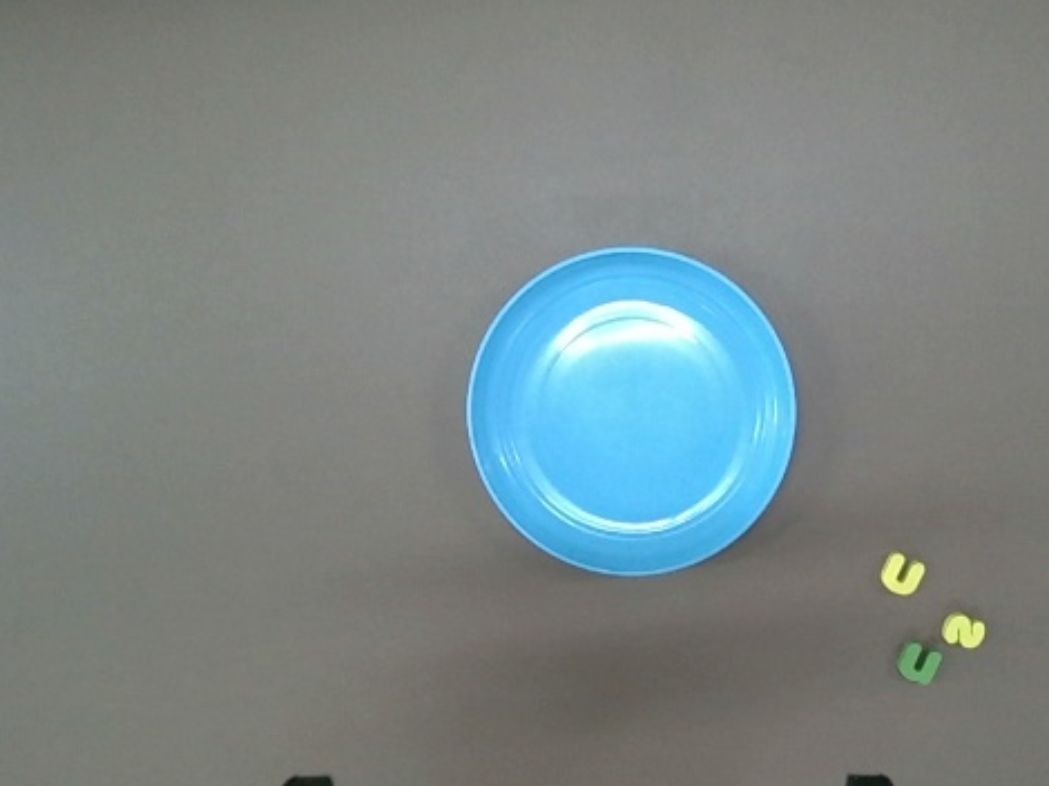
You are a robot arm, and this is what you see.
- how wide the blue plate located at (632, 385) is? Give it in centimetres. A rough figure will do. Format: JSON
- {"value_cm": 20}
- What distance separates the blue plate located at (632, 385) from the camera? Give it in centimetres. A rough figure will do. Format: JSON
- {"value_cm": 54}
